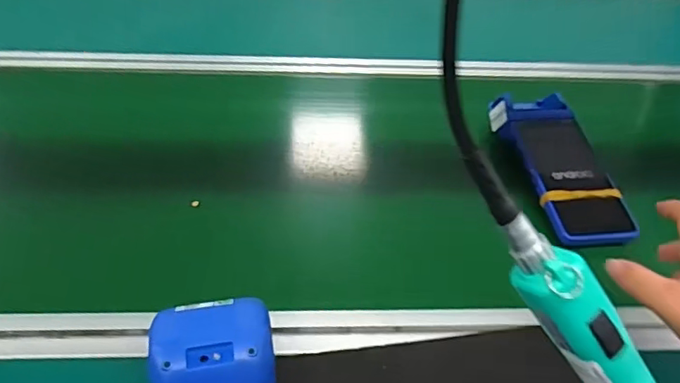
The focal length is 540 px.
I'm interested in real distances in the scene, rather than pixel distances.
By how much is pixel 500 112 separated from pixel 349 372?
1.235ft

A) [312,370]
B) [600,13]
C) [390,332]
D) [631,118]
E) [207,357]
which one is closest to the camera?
[207,357]

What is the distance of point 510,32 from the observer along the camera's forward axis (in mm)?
1232

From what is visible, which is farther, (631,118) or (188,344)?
(631,118)

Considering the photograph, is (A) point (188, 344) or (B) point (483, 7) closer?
(A) point (188, 344)

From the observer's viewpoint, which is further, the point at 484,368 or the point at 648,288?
the point at 484,368

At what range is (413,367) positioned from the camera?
16.29 inches

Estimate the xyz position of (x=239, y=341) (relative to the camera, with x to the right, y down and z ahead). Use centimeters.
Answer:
(-6.6, 9.8, 35.7)

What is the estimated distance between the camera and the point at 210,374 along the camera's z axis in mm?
349

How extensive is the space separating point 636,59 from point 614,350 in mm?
1084

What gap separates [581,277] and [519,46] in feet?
3.636

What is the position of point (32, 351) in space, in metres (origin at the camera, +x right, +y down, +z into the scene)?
(-0.259, 0.134, 0.457)

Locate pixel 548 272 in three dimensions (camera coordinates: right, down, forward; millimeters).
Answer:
(95, 37, 248)

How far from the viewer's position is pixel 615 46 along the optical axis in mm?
1159

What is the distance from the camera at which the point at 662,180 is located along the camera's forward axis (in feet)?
2.426

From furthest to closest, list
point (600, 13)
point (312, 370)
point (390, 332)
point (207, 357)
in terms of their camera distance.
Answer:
point (600, 13)
point (390, 332)
point (312, 370)
point (207, 357)

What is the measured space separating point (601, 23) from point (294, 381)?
42.69 inches

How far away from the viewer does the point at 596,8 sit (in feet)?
3.761

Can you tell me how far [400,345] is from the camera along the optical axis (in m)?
0.430

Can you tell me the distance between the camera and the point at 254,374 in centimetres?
35.7

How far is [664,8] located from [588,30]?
144mm

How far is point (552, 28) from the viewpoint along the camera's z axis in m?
1.203

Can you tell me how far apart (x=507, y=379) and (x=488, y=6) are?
1.004 metres
